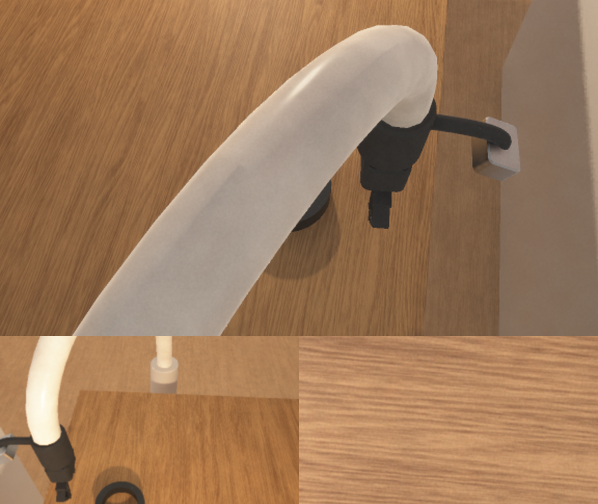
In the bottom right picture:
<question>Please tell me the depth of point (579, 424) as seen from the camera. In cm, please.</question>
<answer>17.1</answer>
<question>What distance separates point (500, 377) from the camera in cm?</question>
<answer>16.7</answer>
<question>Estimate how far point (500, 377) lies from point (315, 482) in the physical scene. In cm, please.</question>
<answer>10.6</answer>
